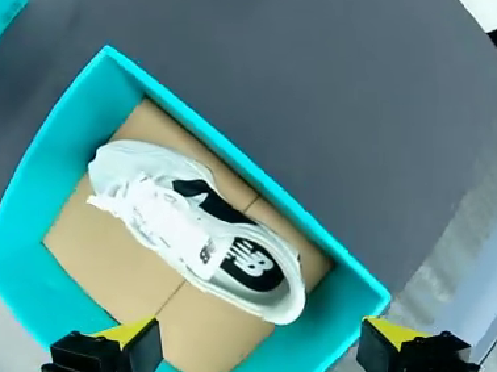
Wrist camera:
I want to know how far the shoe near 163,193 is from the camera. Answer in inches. about 10.2 in
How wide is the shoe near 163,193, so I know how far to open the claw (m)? about 0.085 m
